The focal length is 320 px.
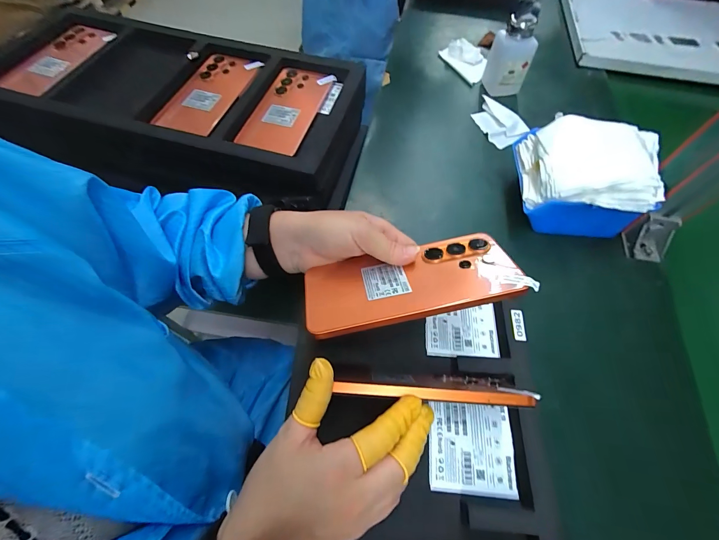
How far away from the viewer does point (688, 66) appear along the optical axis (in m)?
0.578

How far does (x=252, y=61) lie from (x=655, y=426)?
2.212 feet

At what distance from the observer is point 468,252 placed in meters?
0.273

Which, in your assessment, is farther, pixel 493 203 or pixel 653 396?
pixel 493 203

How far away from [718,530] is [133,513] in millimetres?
455

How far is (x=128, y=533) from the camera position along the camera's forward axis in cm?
18.6

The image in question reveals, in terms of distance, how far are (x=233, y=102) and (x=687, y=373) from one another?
61.3 cm

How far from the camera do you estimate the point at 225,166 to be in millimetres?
375

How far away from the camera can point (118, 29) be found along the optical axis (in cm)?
50.0

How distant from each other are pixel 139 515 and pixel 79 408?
70 millimetres

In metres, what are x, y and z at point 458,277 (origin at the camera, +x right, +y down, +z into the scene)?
(0.079, 0.006, 0.253)

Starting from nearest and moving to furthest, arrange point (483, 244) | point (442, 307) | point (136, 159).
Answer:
point (442, 307) < point (483, 244) < point (136, 159)

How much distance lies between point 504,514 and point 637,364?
244mm

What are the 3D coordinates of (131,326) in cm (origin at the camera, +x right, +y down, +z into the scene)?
(-15.5, 3.8, 21.7)

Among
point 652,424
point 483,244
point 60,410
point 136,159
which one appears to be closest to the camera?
point 60,410

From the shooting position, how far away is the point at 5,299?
6.25 inches

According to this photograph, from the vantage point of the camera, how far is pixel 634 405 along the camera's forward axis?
348 millimetres

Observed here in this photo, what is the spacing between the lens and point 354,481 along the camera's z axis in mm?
190

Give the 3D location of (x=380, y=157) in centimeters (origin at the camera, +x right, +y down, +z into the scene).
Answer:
(3.1, -16.8, 47.7)

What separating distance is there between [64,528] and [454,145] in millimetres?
546

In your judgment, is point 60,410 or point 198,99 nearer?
point 60,410

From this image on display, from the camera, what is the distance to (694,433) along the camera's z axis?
0.317 meters

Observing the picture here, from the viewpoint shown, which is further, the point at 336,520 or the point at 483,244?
the point at 483,244
